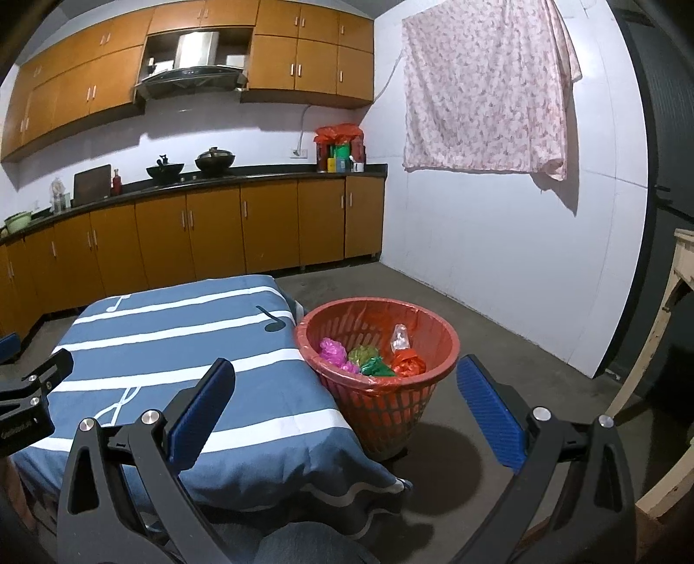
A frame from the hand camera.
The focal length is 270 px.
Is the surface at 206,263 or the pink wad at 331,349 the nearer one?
the pink wad at 331,349
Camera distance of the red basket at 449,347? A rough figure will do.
approximately 43 centimeters
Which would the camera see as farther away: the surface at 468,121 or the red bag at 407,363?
the surface at 468,121
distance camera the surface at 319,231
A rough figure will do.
approximately 202 centimeters
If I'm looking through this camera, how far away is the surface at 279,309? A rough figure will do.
approximately 52 centimeters
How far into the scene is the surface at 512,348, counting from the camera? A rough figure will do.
approximately 116 centimeters
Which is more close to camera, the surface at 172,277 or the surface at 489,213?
the surface at 489,213
